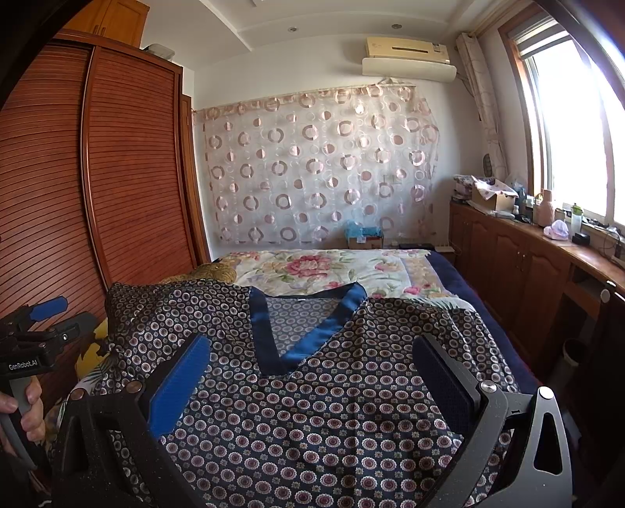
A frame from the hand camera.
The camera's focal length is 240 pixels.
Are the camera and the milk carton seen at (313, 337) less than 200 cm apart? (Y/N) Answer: I can't answer that: there isn't a milk carton in the photo.
Please give distance of the bed seen at (449, 273) from the surface at (169, 204). Answer: Estimated: 146.7 cm.
distance from camera to the surface at (176, 258)? Answer: Close to 113.5 cm.
